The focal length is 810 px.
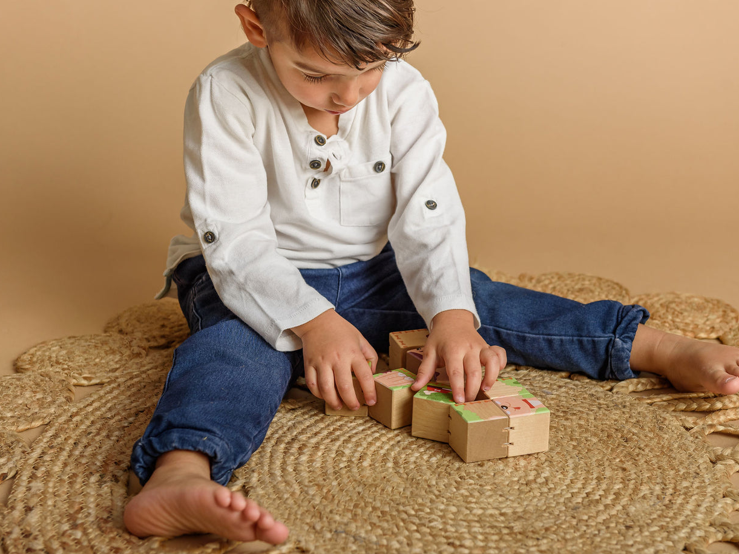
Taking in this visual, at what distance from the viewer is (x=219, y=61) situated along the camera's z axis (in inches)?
44.2

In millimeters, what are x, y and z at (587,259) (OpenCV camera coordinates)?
(472, -37, 1755)

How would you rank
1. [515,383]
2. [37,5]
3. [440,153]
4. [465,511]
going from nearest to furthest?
[465,511], [515,383], [440,153], [37,5]

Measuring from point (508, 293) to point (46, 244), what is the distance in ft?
3.37

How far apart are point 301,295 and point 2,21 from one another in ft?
4.21

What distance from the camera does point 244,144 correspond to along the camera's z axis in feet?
3.60

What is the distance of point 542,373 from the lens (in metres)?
1.20

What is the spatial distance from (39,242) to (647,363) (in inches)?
49.6

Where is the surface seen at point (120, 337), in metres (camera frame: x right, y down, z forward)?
(-0.41, 0.10, 1.33)

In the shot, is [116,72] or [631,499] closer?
[631,499]

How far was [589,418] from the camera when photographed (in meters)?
1.06

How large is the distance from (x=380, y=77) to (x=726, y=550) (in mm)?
670

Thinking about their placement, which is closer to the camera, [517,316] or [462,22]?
[517,316]

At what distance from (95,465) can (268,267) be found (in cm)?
32

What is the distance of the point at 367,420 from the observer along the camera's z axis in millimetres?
1053

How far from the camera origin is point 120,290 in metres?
1.59

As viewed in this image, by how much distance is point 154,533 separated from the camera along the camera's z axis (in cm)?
78

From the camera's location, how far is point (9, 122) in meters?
1.87

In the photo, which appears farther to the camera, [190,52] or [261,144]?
[190,52]

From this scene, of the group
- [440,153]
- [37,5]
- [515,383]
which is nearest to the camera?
[515,383]

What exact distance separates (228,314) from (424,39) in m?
1.16

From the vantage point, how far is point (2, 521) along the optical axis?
32.4 inches

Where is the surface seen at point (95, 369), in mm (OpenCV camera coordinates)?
(-411, 139, 1229)
